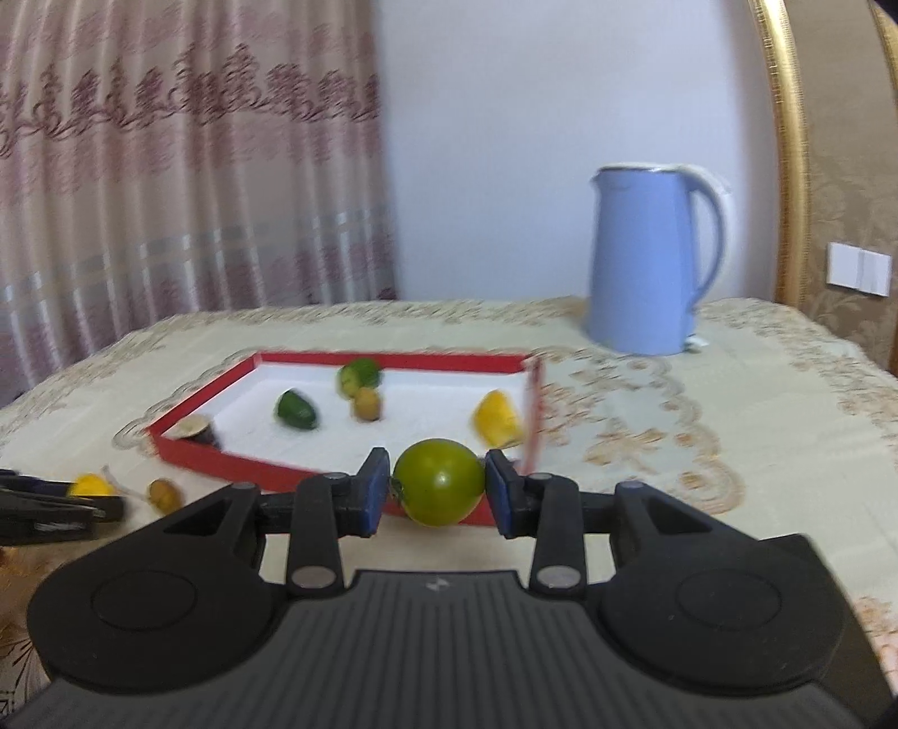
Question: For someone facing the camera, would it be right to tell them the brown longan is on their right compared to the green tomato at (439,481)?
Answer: yes

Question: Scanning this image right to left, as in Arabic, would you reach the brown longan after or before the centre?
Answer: after

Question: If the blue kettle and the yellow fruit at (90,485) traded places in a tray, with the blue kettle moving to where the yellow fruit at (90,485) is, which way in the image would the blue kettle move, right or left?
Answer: left

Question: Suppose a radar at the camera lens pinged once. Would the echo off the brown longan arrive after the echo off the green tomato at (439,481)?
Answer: yes

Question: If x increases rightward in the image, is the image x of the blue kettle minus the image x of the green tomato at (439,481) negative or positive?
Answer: positive

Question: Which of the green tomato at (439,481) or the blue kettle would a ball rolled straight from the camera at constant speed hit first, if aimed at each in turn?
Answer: the green tomato

